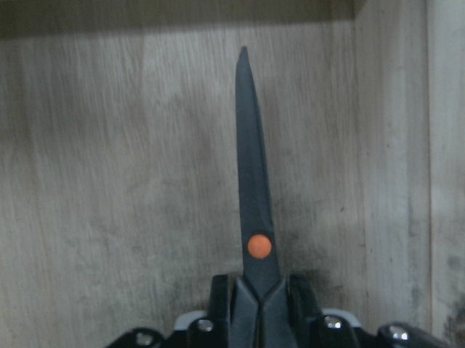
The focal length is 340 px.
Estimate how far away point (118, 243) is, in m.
0.160
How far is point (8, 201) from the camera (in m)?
0.152
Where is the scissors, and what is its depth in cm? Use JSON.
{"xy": [259, 309], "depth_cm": 14.5}
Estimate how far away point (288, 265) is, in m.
0.171
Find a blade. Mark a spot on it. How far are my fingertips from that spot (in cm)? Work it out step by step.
Where the fingertips would meet: at (259, 296), depth ≈ 16.0 cm
Blade: at (262, 277), depth ≈ 14.5 cm
Ahead = object depth - fingertip depth = 14.5 - 16.0 = -1.5 cm
Right of the fingertips ≈ 0.0 cm
Down from the fingertips ≈ -1.4 cm
Distance = sqrt(ahead^2 + right^2 + down^2) = sqrt((-1.5)^2 + 0.0^2 + (-1.4)^2) = 2.1 cm
